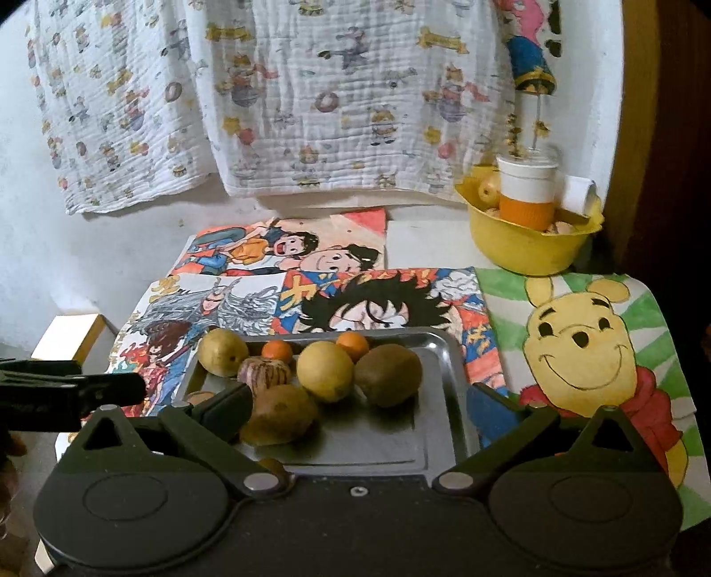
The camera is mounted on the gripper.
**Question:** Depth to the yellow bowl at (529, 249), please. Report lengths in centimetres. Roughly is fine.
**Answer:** 37

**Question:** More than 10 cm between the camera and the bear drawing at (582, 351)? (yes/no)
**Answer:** yes

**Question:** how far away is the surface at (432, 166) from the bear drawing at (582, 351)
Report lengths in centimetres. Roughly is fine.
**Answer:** 34

